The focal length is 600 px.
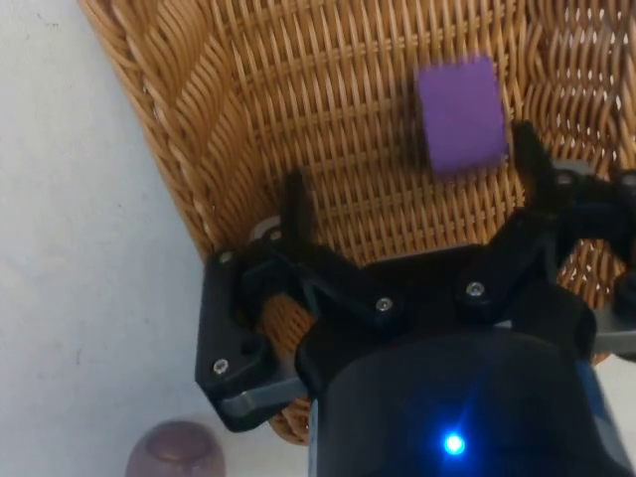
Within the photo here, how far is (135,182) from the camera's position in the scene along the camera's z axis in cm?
29.9

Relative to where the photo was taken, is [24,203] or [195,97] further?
[24,203]

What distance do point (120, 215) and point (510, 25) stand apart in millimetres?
204

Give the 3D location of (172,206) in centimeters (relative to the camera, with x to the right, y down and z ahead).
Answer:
(-7.5, -2.2, 31.0)

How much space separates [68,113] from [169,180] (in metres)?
0.09

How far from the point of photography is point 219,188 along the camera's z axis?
24.2cm

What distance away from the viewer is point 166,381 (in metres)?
0.39

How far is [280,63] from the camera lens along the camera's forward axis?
0.843ft

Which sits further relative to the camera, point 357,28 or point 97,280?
point 97,280

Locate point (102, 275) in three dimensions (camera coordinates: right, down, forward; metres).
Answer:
(-0.118, 0.015, 0.331)

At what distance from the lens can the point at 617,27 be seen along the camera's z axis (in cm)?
22.2

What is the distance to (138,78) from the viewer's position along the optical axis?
20.0 centimetres

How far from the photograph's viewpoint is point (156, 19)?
205 millimetres

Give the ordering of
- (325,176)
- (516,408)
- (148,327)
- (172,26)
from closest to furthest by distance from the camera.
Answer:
1. (516,408)
2. (172,26)
3. (325,176)
4. (148,327)

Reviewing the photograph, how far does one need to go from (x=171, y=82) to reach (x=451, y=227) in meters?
0.17

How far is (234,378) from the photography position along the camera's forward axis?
0.472 ft

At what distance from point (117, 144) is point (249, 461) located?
26.1 cm

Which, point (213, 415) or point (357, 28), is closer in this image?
point (357, 28)

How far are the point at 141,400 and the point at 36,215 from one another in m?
0.15

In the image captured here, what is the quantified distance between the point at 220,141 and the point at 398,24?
0.09 metres

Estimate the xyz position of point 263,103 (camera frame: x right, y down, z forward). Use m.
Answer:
(-0.025, -0.064, 0.266)

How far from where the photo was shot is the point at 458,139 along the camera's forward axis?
9.66 inches

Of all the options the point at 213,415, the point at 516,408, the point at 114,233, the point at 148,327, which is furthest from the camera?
the point at 213,415
